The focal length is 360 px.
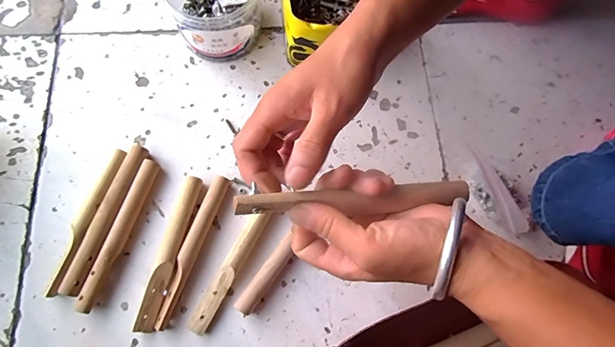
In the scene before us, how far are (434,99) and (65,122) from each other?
1.597ft

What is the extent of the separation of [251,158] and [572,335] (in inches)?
8.24

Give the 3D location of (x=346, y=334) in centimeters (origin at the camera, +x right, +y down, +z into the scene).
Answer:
(4.3, 17.5, 39.2)

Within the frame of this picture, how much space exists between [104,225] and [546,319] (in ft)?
1.372

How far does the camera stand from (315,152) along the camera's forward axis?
0.226 m

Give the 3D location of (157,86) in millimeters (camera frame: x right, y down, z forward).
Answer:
(-201, -116, 480)

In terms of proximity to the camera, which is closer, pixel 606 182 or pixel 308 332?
pixel 606 182

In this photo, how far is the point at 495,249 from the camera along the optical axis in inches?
8.54

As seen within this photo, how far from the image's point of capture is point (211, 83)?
0.483 m

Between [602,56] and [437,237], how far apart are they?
20.59 inches

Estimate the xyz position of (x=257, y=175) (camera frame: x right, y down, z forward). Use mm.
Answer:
(-35, 1, 250)

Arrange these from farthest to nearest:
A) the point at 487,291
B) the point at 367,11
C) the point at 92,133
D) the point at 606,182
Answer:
the point at 92,133, the point at 606,182, the point at 367,11, the point at 487,291

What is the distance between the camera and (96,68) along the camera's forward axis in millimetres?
484

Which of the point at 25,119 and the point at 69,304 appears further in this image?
the point at 25,119

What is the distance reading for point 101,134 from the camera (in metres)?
0.453

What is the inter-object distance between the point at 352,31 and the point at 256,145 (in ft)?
0.322

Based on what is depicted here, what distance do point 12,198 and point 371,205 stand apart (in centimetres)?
43.6

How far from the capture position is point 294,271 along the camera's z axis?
0.415 m

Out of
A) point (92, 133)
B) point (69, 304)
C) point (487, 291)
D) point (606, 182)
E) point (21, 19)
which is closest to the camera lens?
point (487, 291)

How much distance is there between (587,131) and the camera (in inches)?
19.20

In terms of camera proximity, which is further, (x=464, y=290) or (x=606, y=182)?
(x=606, y=182)

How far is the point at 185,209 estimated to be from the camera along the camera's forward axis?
16.35 inches

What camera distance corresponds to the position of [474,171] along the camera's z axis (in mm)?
456
